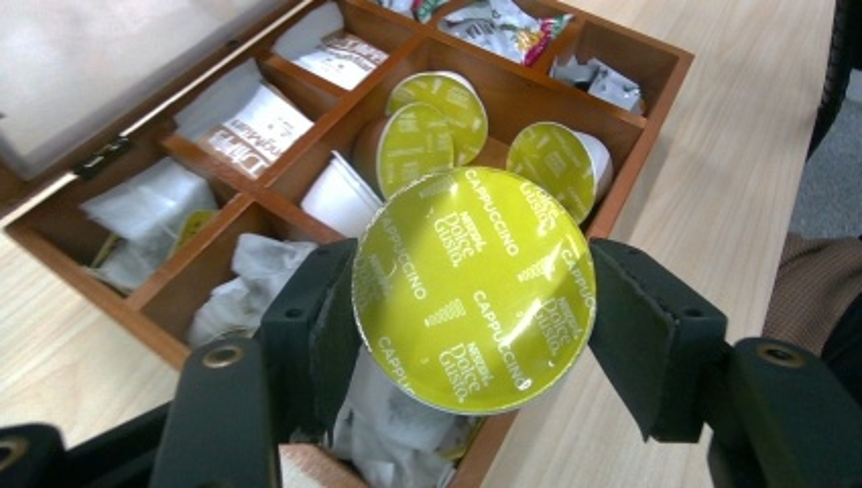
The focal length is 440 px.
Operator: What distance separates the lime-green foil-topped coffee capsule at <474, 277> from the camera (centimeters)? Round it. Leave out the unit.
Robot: 9
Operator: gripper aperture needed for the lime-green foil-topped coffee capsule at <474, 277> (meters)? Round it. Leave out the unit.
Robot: 0.05
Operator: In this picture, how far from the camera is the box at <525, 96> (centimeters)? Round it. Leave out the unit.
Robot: 23
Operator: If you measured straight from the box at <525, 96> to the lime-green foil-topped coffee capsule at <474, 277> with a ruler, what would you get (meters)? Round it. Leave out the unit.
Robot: 0.17
